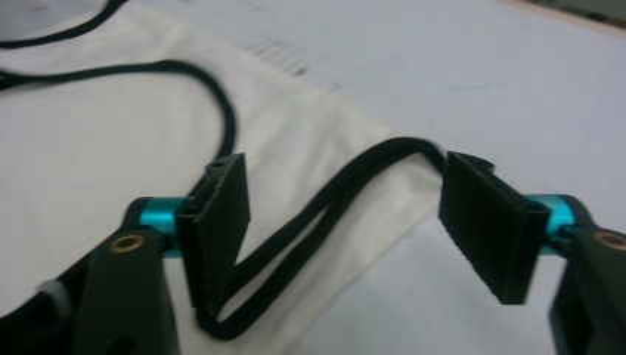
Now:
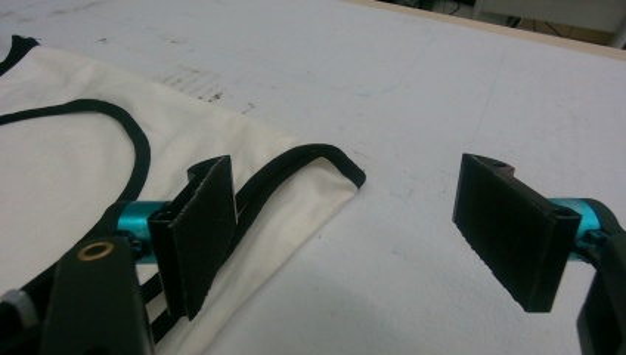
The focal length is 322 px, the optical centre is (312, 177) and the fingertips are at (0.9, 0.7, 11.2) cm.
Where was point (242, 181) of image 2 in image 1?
[336, 167]
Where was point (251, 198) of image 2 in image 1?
[345, 187]
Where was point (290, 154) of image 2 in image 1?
[388, 145]
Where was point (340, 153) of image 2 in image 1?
[437, 150]
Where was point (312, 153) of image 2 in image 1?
[409, 147]
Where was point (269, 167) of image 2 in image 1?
[366, 156]
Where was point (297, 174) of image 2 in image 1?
[392, 167]
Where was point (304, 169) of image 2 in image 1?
[400, 163]
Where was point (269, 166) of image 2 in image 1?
[366, 155]
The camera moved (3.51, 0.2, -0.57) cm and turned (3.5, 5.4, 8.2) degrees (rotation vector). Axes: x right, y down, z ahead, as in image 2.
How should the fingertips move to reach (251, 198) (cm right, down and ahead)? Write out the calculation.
Match in image 1: (345, 187)
Lens distortion: small
Corrected for the turn = (345, 187) rotated by (-3.5, -5.4, -8.2) degrees = (317, 204)
Shift in x = 317 − 251 = 66 px
Pixels from centre = 317 − 312 = 5 px
Depth = (focal length × move right − pixels from centre × move ahead) ÷ shift = (322 × 3.51 − 5 × (-0.57)) ÷ 66 = (1130.22 − (-2.85)) ÷ 66 = 1133.07 ÷ 66 = 17.2 cm
Right of the camera = (x − centre x) × depth ÷ focal length = (251 − 312) × 17.2 ÷ 322 = -3.3 cm
Down from the camera = (y − centre y) × depth ÷ focal length = (198 − 177) × 17.2 ÷ 322 = 1.1 cm
From the fingertips = (right, down, depth) − fingertips = (-3.3, 1.1, 17.2) − (0.9, 0.7, 11.2) = (-4.2, 0.4, 6.0) cm
If I closed now, would that point be between the fingertips? no
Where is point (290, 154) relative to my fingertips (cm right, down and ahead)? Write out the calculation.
Match in image 1: (388, 145)
Lens distortion: small
Corrected for the turn = (388, 145) rotated by (-3.5, -5.4, -8.2) degrees = (353, 157)
Shift in x = 353 − 290 = 63 px
Pixels from centre = 353 − 312 = 41 px
Depth = (focal length × move right − pixels from centre × move ahead) ÷ shift = (322 × 3.51 − 41 × (-0.57)) ÷ 63 = (1130.22 − (-23.37)) ÷ 63 = 1153.59 ÷ 63 = 18.3 cm
Right of the camera = (x − centre x) × depth ÷ focal length = (290 − 312) × 18.3 ÷ 322 = -1.3 cm
Down from the camera = (y − centre y) × depth ÷ focal length = (154 − 177) × 18.3 ÷ 322 = -1.3 cm
From the fingertips = (right, down, depth) − fingertips = (-1.3, -1.3, 18.3) − (0.9, 0.7, 11.2) = (-2.2, -2.0, 7.1) cm
If I closed now, would that point be between the fingertips? no
